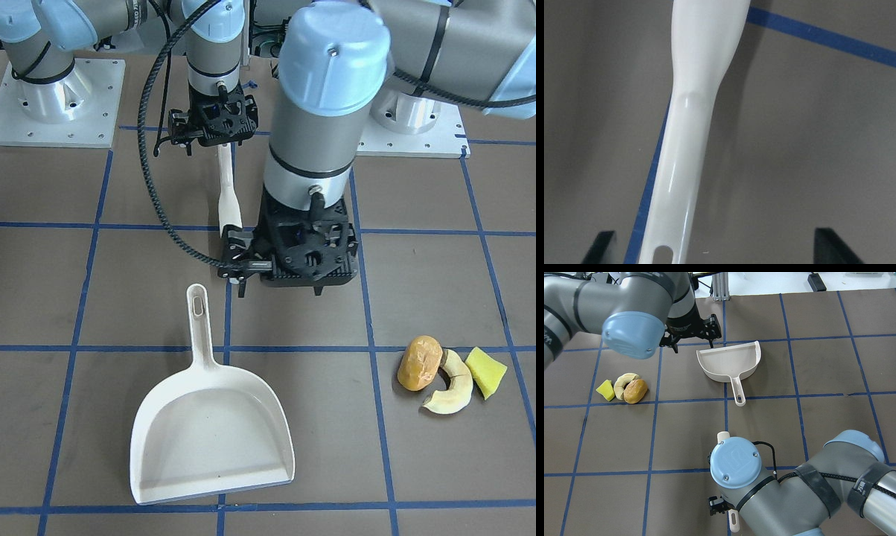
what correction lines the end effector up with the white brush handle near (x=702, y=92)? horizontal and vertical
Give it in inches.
left 0.2 inches; up 2.8 inches
